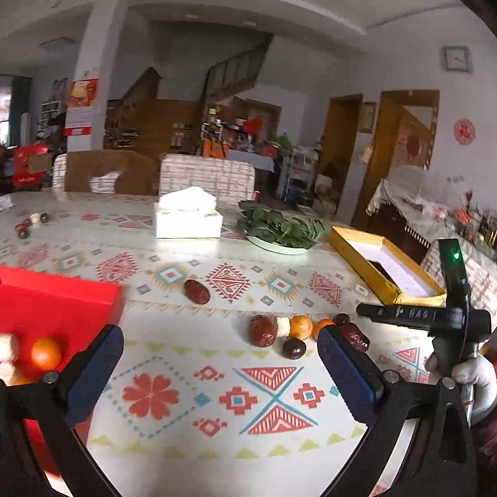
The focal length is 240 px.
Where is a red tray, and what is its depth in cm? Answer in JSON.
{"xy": [31, 302], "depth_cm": 24.2}
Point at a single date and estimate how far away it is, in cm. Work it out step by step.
Pixel: (197, 291)
Opposite edges: (184, 282), (208, 301)
Size in the image = sqrt((208 - 184)^2 + (301 - 282)^2) = 31 px
Actual size: about 4.3 cm
Depth = focal length * actual size / size in the image = 240 * 4.3 / 31 = 33.3 cm
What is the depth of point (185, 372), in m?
0.219
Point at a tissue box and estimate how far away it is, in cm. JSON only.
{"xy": [188, 218], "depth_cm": 46.4}
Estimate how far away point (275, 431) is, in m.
0.170
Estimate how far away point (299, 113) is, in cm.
400.5
